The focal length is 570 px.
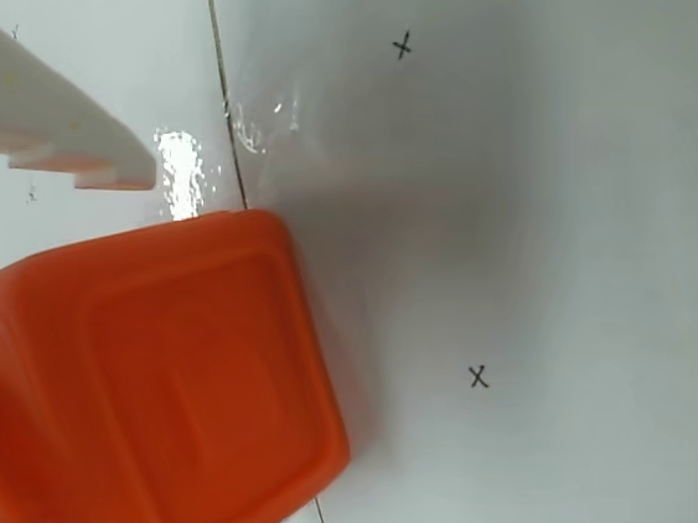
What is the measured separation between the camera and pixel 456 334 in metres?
0.175

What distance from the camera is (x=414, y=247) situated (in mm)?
172

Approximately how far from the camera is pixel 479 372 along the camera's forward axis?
175 mm

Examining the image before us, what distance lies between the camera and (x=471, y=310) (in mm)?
170

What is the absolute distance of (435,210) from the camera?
6.52 inches

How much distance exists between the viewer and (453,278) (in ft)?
0.557
